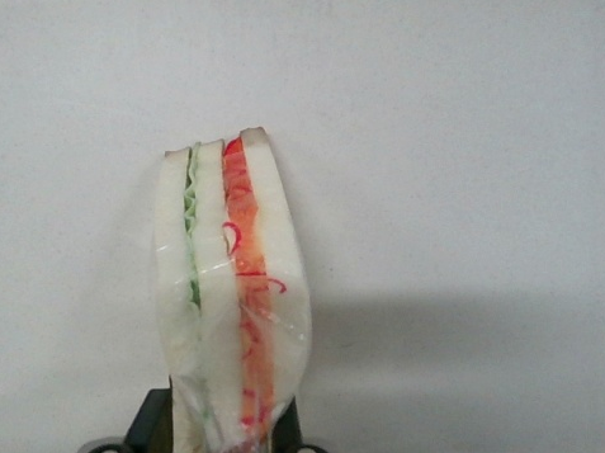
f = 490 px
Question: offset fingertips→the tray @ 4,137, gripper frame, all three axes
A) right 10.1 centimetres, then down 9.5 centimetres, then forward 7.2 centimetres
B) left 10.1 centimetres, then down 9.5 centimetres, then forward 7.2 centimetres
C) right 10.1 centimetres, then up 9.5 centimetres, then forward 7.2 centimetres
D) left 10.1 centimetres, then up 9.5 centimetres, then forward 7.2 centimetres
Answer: D) left 10.1 centimetres, then up 9.5 centimetres, then forward 7.2 centimetres

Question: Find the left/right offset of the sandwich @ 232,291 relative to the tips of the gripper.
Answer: Right 0.4 centimetres

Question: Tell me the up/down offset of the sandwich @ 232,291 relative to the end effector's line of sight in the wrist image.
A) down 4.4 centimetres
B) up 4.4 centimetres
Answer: B) up 4.4 centimetres

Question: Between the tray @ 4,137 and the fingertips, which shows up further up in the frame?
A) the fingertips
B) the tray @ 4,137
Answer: B) the tray @ 4,137

